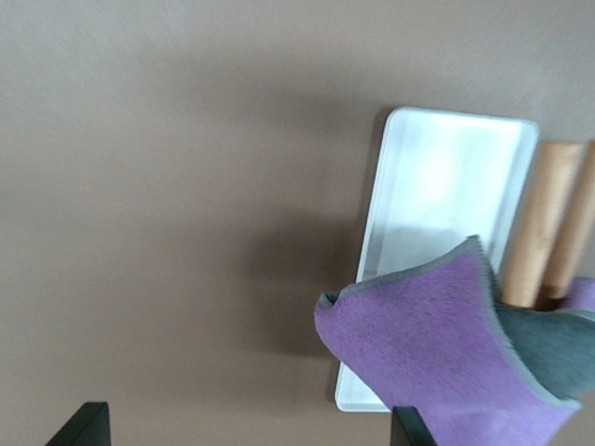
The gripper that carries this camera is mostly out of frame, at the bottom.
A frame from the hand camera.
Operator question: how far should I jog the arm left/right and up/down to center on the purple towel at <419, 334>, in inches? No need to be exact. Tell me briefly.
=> Roughly 3 inches right and 1 inch up.
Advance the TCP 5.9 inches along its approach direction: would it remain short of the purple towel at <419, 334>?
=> no
